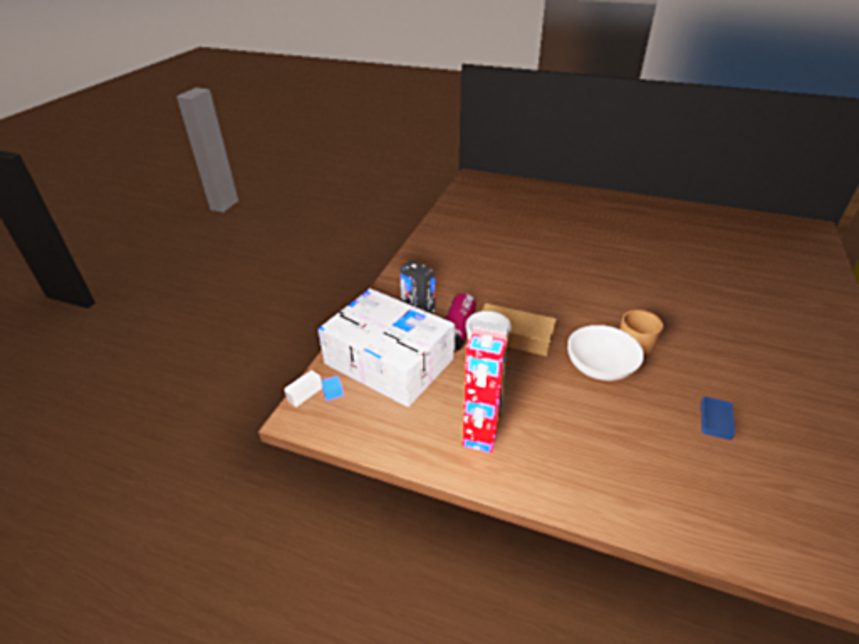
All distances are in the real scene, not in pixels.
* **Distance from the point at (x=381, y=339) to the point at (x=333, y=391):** 13 centimeters
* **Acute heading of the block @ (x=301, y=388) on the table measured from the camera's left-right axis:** 49 degrees
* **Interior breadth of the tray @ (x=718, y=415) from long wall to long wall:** 4 centimeters
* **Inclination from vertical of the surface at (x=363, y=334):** 90 degrees
